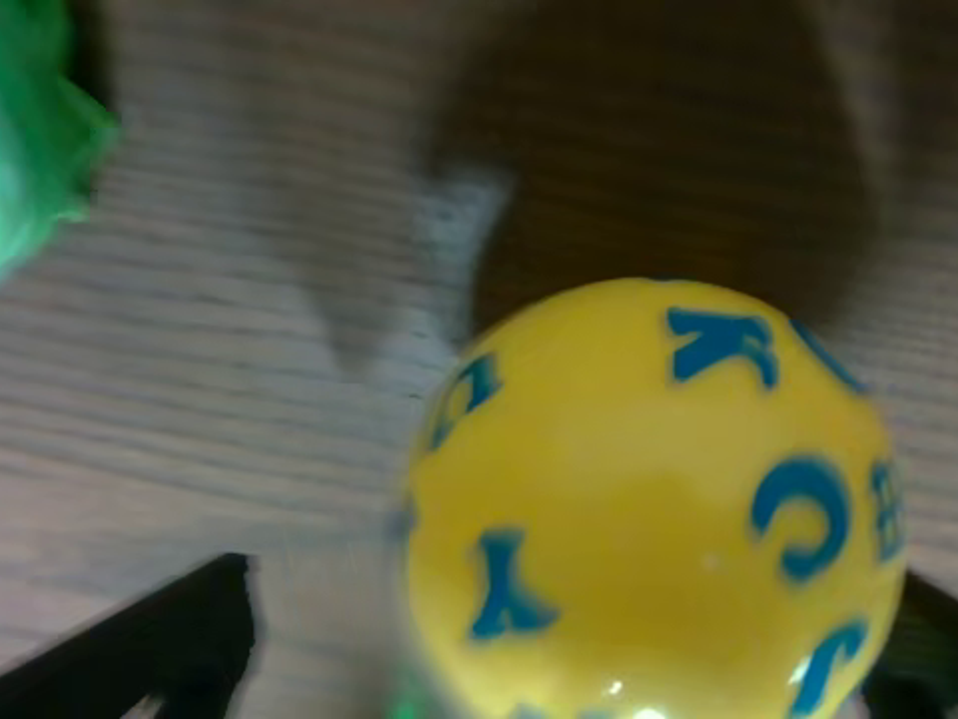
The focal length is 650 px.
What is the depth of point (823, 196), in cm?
9.4
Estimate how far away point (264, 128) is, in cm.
9.1
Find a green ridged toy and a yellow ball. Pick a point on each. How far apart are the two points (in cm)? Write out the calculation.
Green ridged toy: pixel (6, 136), depth ≈ 7.1 cm
Yellow ball: pixel (653, 570), depth ≈ 6.3 cm
Gap across the image ≈ 8.4 cm
Depth gap = 7.1 - 6.3 = 0.8 cm
Straight-line distance = sqrt(gap across the image^2 + depth gap^2) = sqrt(8.4^2 + 0.8^2) = 8.4 cm
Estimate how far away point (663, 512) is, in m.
0.063
